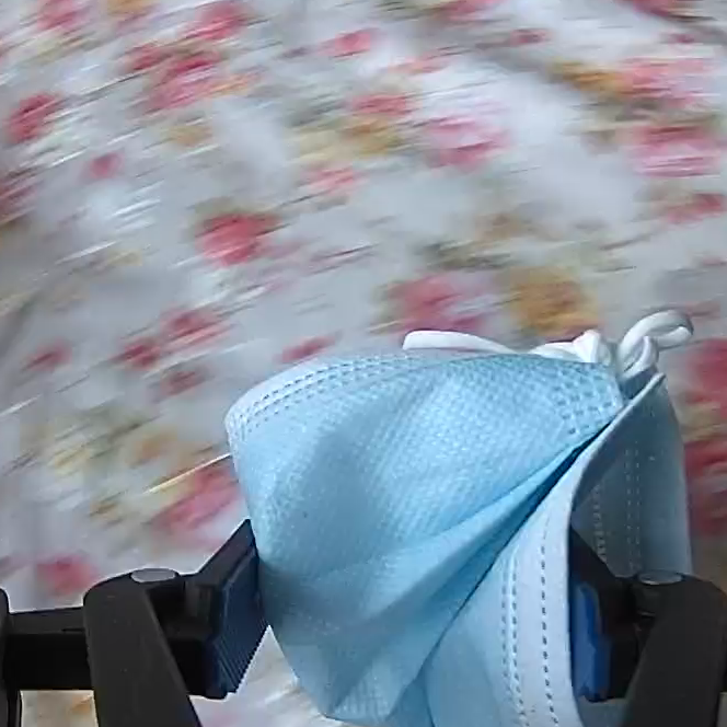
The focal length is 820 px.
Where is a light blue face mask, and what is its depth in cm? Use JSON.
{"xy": [414, 487], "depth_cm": 11.4}
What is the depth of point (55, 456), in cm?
22.6
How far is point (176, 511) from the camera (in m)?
0.219
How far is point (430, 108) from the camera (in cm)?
25.6
